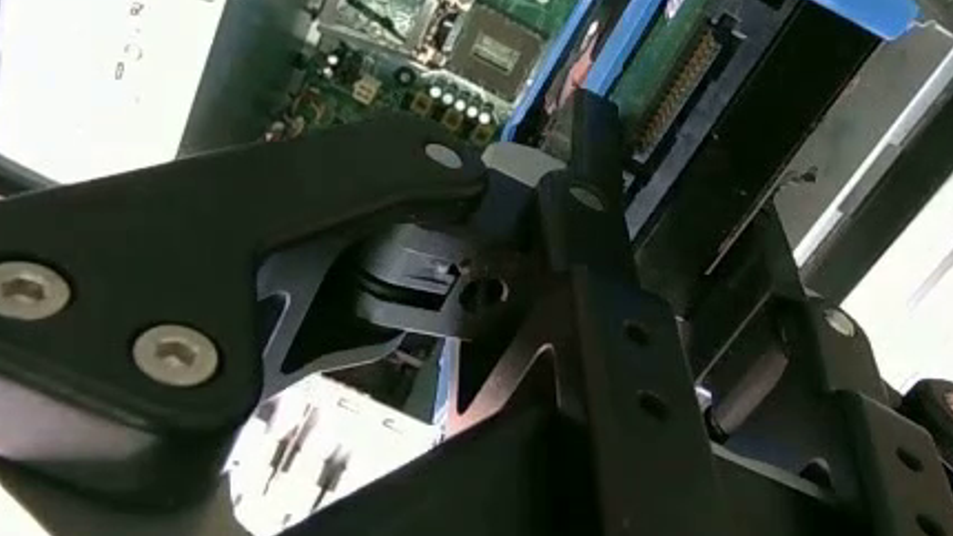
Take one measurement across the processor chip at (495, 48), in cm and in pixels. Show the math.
Real size ≈ 4.0 cm
Edge pixels: (477, 83), (512, 20)
Size in the image = √((512 − 477)² + (83 − 20)²) = 72 px
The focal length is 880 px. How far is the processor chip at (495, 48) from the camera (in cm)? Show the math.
Distance from the camera = focal length × real size ÷ size in the image = 880 × 4.0 ÷ 72 = 48.9 cm
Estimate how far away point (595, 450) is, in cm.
7.4
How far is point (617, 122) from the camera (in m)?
0.143
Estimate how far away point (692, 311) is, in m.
0.144
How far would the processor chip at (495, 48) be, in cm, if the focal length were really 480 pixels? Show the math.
Distance from the camera = focal length × real size ÷ size in the image = 480 × 4.0 ÷ 72 = 26.7 cm
